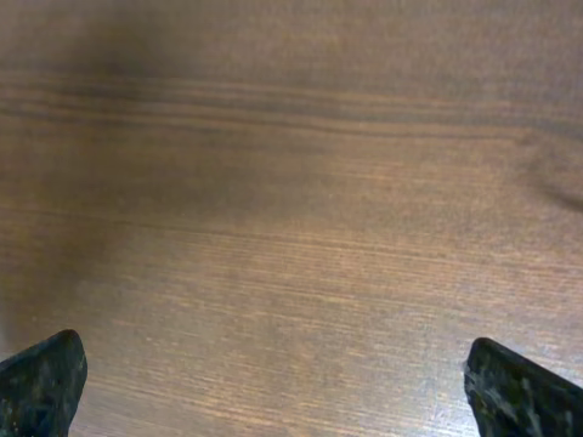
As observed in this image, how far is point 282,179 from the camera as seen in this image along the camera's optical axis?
0.829 feet

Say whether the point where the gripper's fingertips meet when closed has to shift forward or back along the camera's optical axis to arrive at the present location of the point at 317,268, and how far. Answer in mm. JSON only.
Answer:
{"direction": "forward", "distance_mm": 145}

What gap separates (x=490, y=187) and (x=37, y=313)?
0.299m

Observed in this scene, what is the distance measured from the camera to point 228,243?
0.249 m

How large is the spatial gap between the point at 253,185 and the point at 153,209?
0.226 feet

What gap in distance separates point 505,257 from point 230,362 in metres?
0.172

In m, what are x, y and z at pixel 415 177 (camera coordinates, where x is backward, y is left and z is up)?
(-0.243, -0.076, 0.025)

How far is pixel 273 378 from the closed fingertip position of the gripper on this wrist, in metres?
0.149

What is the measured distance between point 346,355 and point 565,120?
0.191 metres

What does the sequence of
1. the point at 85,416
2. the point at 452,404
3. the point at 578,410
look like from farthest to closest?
the point at 85,416, the point at 452,404, the point at 578,410

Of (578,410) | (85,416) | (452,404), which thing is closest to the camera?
(578,410)

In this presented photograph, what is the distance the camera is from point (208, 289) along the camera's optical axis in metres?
0.245

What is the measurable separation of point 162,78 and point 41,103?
95 mm

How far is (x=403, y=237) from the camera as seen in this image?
237 mm

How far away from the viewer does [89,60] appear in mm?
288

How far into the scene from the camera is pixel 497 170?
23.9 cm

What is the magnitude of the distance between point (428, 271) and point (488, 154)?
8.0 centimetres

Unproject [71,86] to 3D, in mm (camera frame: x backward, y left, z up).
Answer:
(-285, 164, 98)

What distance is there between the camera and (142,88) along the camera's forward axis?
27.7 cm

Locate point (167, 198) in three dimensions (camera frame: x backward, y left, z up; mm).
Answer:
(-259, 83, 13)

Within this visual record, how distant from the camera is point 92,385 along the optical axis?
9.53 inches

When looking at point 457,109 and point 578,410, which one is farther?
point 457,109

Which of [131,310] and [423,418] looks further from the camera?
[131,310]

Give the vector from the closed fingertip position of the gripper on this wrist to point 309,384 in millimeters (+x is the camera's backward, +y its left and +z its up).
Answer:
(-133, -13, -61)

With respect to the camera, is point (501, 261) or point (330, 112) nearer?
point (501, 261)

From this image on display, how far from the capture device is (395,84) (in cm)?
25.6

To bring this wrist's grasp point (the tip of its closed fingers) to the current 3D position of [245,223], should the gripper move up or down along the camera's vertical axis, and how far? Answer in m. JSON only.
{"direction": "up", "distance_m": 0.031}
